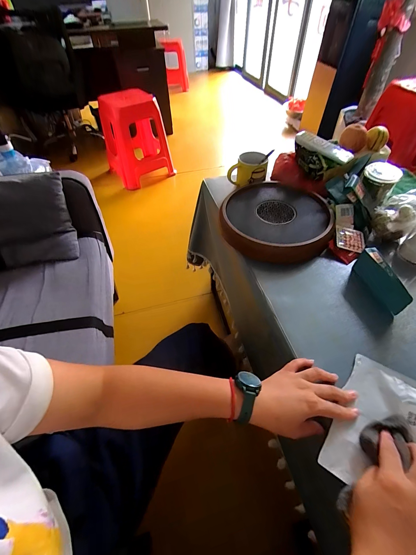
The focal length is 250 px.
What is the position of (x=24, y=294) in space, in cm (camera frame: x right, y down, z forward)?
(-56.6, 5.1, 77.9)

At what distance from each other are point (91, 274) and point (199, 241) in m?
0.392

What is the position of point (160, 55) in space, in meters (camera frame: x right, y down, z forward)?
(-0.381, -1.782, 2.021)

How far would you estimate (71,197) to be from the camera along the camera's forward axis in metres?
0.924

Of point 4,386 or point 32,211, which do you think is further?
point 32,211

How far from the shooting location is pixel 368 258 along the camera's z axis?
501 mm

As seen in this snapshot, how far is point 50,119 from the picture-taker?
2.080 metres

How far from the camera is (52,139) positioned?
2.141m

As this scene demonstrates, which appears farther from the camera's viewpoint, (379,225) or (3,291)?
(3,291)

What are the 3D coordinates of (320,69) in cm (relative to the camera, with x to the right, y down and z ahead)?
(91.1, -168.0, 203.4)

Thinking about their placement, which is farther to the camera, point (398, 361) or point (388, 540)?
point (398, 361)

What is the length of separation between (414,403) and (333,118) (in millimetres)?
2107

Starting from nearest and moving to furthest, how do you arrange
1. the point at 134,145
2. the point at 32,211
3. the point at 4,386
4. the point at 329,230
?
1. the point at 4,386
2. the point at 329,230
3. the point at 32,211
4. the point at 134,145

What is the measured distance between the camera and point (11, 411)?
23.4 centimetres

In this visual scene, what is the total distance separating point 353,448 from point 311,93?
8.527 ft

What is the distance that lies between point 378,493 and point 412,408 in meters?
0.138

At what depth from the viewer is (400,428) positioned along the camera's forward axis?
333 millimetres

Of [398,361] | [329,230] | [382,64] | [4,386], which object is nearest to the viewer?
[4,386]

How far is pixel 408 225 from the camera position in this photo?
21.02 inches

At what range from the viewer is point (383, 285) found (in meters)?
0.475

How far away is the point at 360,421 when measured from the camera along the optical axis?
353mm

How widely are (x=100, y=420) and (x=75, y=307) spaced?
52.0 centimetres

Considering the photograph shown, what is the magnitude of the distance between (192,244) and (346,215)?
20.62 inches
